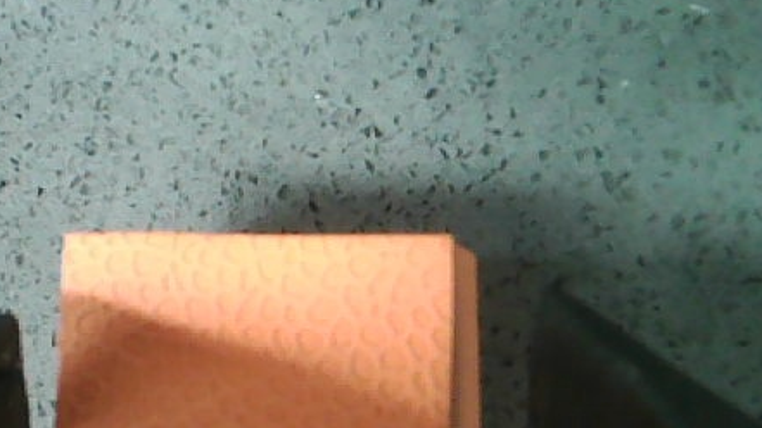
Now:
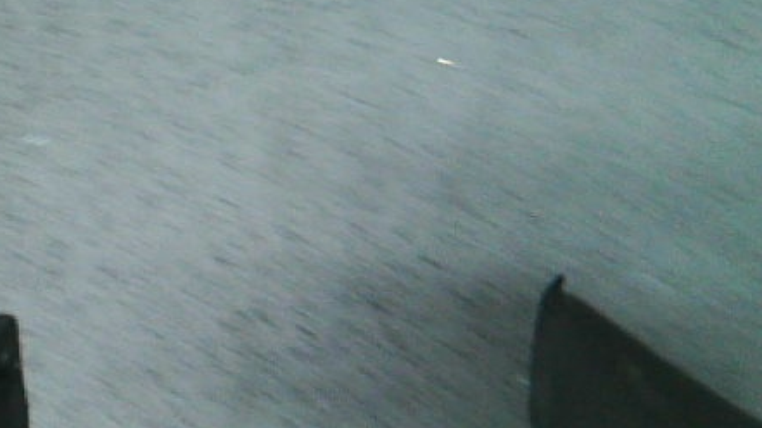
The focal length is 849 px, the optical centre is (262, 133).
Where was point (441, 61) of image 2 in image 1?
out of view
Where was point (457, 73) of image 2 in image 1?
out of view
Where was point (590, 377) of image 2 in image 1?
on the gripper
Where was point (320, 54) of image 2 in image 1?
out of view
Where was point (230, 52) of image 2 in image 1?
out of view
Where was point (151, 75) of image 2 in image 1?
out of view
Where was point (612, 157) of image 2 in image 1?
out of view
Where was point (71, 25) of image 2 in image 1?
out of view
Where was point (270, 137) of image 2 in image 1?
out of view
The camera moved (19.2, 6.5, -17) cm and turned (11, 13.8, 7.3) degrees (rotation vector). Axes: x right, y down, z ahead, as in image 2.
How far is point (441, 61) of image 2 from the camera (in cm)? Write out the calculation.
Same point in image 1: out of view, so can't triangulate
Depth by eye ≈ 32.8 cm
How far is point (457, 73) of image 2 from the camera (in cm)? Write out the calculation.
Same point in image 1: out of view, so can't triangulate
Depth by eye ≈ 32.6 cm
